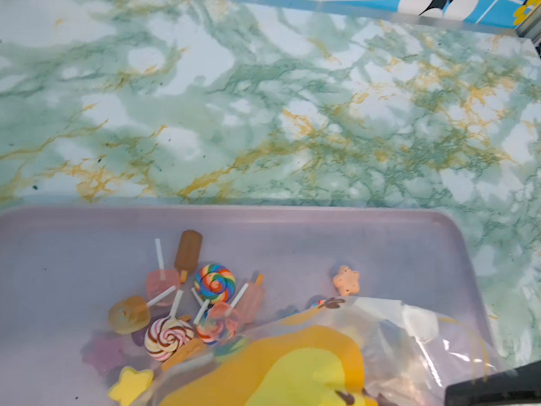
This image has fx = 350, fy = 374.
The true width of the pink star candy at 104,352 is 2.3 cm.
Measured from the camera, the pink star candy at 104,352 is 21.4 cm away.
